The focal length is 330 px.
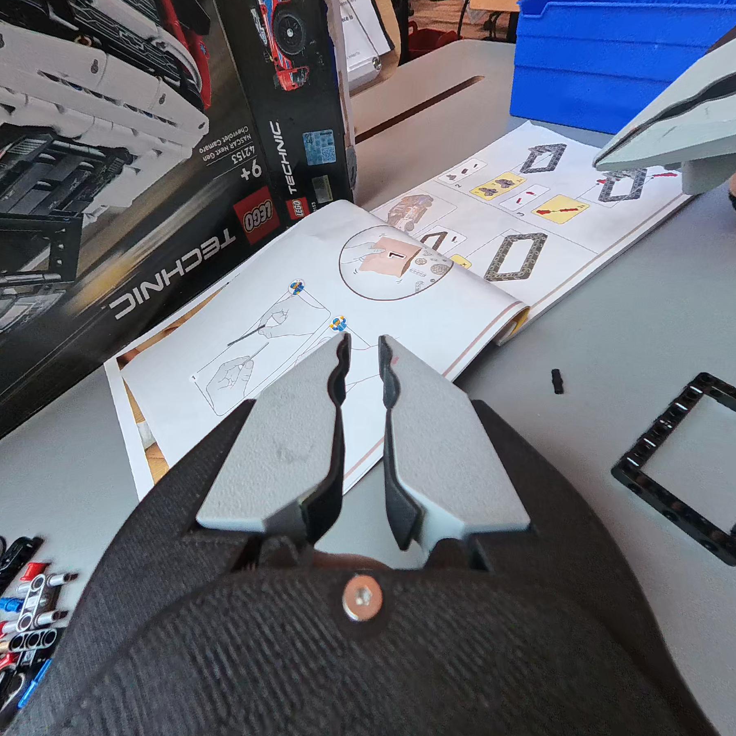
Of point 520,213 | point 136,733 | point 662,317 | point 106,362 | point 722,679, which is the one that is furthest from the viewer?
point 520,213

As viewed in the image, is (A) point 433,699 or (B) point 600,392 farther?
(B) point 600,392

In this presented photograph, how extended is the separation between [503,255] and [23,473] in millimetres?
375

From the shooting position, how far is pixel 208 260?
289 mm

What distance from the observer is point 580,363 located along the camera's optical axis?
0.697ft

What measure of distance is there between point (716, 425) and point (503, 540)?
0.204 meters

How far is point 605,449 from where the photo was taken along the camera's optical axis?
18.1cm

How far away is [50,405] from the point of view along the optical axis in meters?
0.243

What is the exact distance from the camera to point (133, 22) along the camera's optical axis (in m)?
0.187

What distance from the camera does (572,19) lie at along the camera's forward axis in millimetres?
324

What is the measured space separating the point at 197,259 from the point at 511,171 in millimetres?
321

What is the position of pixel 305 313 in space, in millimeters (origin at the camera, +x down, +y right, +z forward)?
(-40, -45, 240)

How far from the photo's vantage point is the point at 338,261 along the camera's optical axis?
250mm

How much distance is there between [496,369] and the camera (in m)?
0.217

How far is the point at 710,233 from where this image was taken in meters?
0.264

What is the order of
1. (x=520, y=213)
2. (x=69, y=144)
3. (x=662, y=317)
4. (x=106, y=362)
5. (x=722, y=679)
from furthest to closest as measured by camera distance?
(x=520, y=213), (x=106, y=362), (x=662, y=317), (x=69, y=144), (x=722, y=679)

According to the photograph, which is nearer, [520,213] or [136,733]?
[136,733]

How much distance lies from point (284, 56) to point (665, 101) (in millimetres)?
239

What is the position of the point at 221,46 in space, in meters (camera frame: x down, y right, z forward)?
(-0.219, -0.099, 0.224)

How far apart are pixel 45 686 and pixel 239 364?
0.670 ft

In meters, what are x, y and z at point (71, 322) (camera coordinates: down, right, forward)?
(-0.032, -0.210, 0.233)

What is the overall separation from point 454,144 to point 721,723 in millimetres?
490

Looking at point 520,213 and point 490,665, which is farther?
point 520,213
